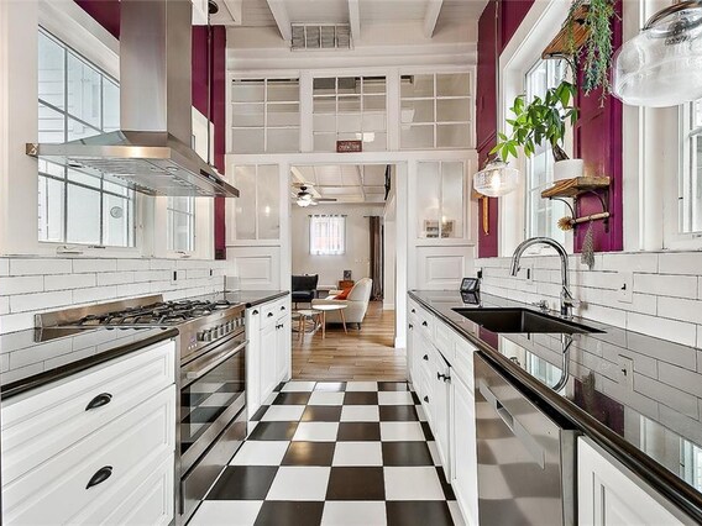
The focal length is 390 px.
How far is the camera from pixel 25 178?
163 centimetres

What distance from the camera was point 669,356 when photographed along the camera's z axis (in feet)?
3.29

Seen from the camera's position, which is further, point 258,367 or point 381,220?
point 381,220

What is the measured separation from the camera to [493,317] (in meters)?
2.16

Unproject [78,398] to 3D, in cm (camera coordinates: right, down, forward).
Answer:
(-72, 36, 107)

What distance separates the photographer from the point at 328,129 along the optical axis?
3842 millimetres

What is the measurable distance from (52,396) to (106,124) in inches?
73.6

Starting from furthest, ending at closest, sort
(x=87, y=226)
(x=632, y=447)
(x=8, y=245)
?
(x=87, y=226) → (x=8, y=245) → (x=632, y=447)

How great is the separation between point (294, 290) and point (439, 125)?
16.7 feet

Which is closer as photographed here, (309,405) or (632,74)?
(632,74)

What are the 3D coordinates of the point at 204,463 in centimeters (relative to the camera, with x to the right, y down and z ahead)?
(-68, 94, 184)

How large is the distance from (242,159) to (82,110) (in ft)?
5.83

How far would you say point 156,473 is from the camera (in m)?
1.45

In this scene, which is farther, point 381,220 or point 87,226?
point 381,220

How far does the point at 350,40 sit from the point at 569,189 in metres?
2.77

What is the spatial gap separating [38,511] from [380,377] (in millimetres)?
3000

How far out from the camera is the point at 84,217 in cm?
212

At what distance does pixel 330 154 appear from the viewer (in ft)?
12.4

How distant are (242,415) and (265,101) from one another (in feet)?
9.58

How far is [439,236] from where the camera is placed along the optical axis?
3.74 metres

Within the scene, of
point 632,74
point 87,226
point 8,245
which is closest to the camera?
point 632,74

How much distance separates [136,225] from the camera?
2.52 metres

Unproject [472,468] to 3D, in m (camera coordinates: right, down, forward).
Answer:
(0.44, 0.74, 1.38)
